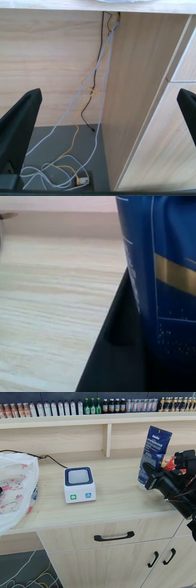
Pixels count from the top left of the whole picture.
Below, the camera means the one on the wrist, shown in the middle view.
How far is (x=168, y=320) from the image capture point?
0.236 ft

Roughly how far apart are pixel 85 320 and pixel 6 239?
0.276 meters

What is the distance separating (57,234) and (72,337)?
254 millimetres

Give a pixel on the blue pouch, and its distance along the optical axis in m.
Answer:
(179,251), 0.060 m

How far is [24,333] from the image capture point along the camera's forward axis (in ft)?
0.805

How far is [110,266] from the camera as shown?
0.322 m

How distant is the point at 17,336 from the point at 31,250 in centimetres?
18.9

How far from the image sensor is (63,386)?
0.625 feet

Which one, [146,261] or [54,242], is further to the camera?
[54,242]

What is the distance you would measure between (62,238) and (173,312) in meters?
0.371

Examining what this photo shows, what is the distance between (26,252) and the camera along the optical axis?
0.399 meters

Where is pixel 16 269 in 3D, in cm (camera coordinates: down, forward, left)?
(-3.1, 35.5, 9.6)

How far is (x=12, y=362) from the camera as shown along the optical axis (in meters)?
0.218

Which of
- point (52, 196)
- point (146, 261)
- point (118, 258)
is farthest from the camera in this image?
point (52, 196)

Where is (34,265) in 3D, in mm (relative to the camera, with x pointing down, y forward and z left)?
(-36, 358, 77)

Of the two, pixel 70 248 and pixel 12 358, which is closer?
pixel 12 358

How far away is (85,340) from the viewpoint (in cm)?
22.2

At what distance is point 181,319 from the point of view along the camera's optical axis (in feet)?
0.231
